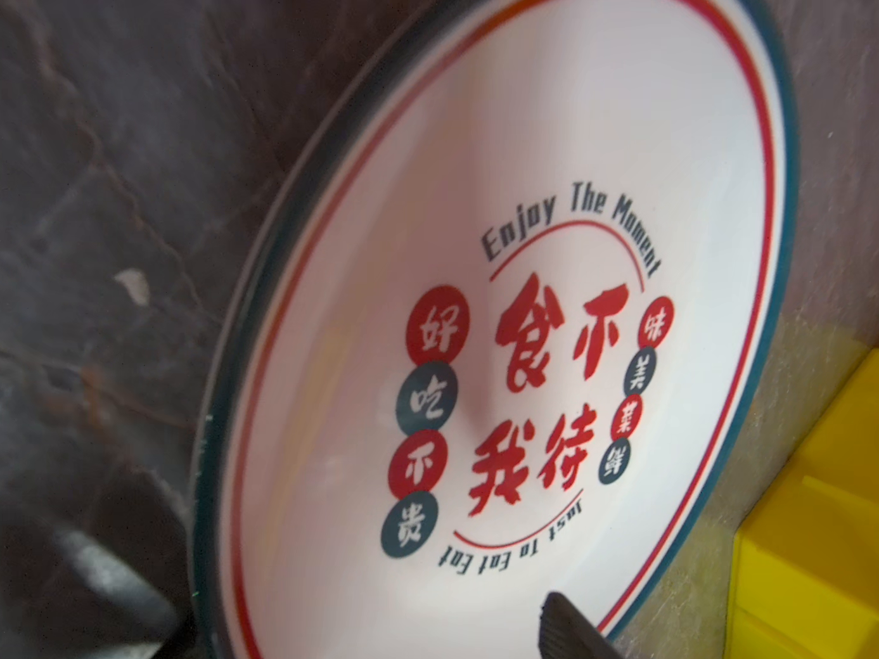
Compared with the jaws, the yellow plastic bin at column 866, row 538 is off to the right.
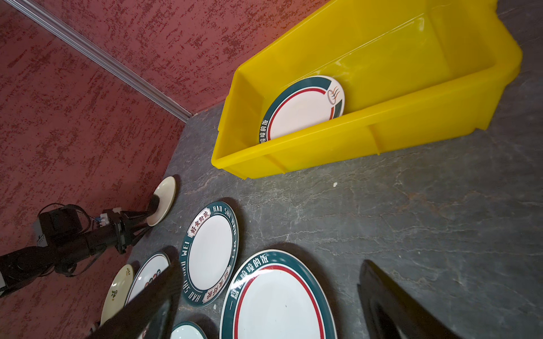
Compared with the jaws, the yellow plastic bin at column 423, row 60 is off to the right.
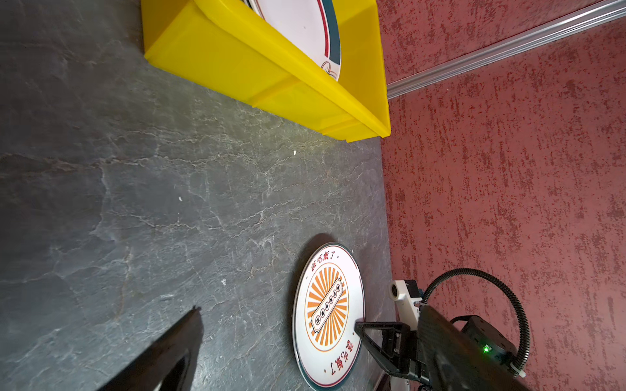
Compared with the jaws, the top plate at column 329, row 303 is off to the right.
